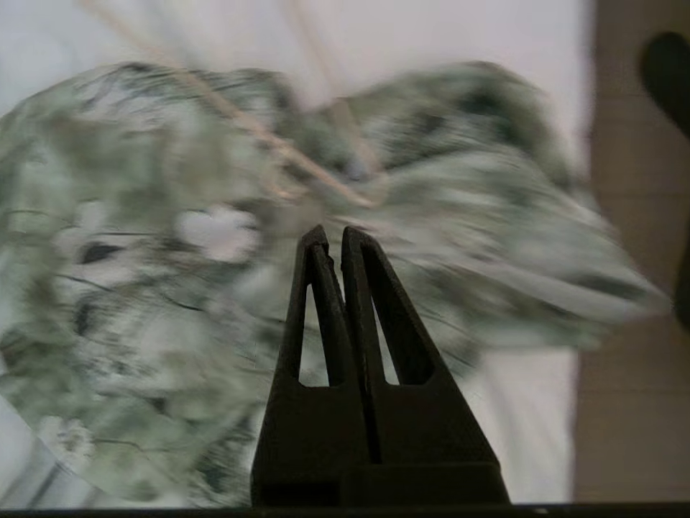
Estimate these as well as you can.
- nearest to cam (the point at column 535, row 42|the shirt at column 130, row 273): The shirt at column 130, row 273
- depth difference (the point at column 211, row 52 farther than the point at column 456, row 229): 4.5 cm
- the point at column 287, row 167 camera depth: 30.0 cm
